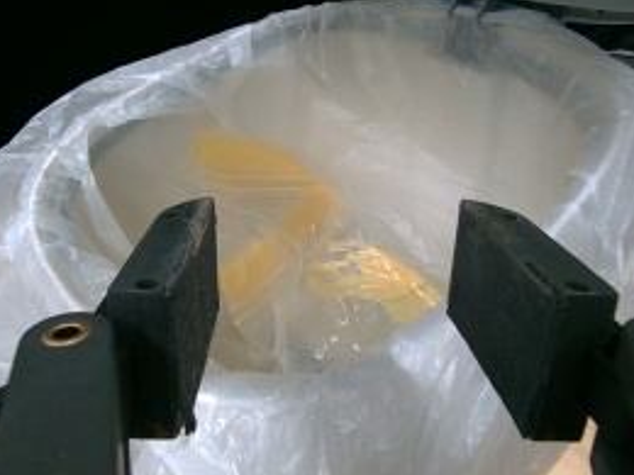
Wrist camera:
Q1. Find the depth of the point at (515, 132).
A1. 24.1 centimeters

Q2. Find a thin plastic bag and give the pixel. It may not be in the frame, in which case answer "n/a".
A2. (349, 444)

